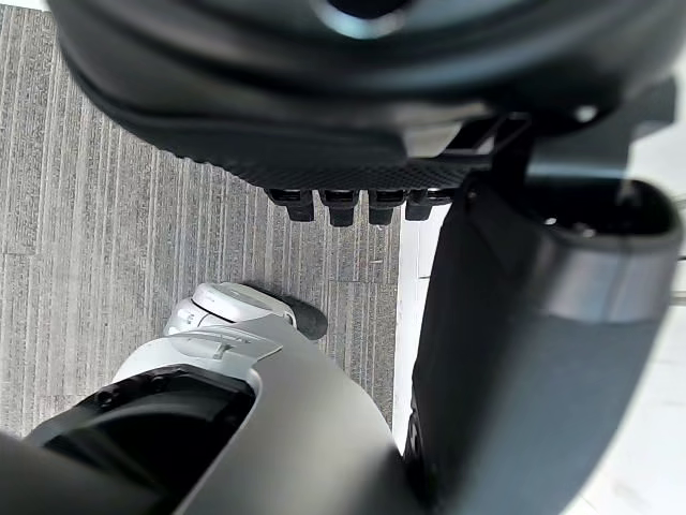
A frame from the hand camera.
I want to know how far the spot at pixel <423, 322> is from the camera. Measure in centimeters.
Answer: The depth is 7.3 centimeters.
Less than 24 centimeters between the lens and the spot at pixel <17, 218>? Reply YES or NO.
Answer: NO.
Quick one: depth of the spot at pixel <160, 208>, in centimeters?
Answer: Somewhere near 55.9 centimeters.
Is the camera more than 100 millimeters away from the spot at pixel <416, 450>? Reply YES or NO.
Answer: NO.
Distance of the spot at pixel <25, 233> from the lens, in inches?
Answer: The spot at pixel <25, 233> sits about 19.7 inches away.
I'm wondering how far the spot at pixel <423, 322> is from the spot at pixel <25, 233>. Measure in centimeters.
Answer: I'd say 69.5 centimeters.
